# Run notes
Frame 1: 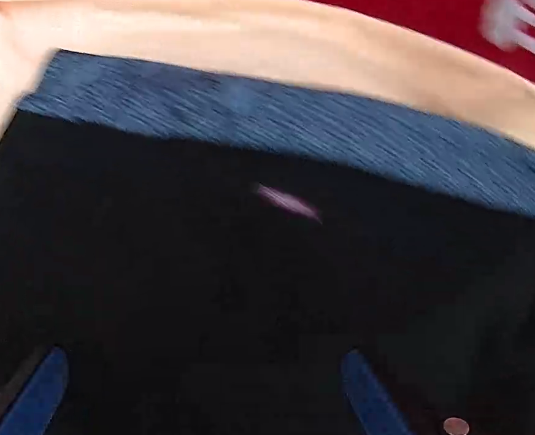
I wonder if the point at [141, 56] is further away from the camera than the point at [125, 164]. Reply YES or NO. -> YES
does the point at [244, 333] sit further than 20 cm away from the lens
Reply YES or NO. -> NO
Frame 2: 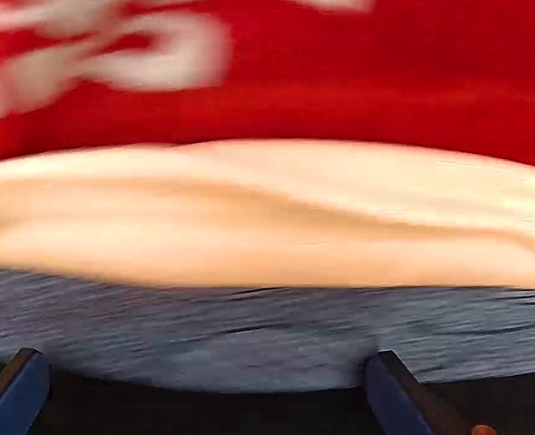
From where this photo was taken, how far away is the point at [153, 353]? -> roughly 11.3 cm
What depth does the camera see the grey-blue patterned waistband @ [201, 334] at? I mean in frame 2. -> roughly 11.3 cm
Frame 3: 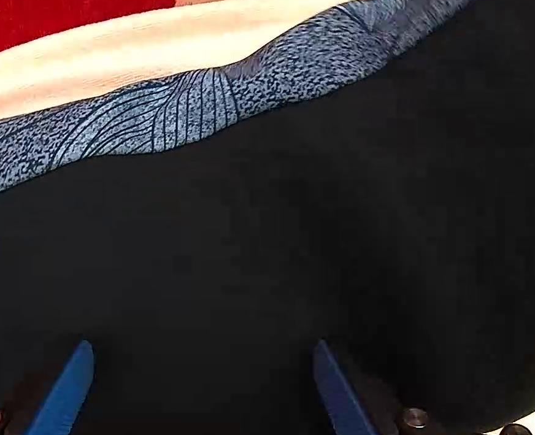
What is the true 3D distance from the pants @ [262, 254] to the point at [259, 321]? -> roughly 2.3 cm
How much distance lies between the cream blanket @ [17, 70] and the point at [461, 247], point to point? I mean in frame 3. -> roughly 17.6 cm
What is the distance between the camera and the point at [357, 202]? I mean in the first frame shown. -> roughly 18.4 cm
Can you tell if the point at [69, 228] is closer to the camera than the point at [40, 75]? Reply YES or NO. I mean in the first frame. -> YES
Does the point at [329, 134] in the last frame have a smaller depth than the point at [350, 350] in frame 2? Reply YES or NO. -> NO
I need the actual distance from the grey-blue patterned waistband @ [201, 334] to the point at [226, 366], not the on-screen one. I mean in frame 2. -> roughly 1.3 cm
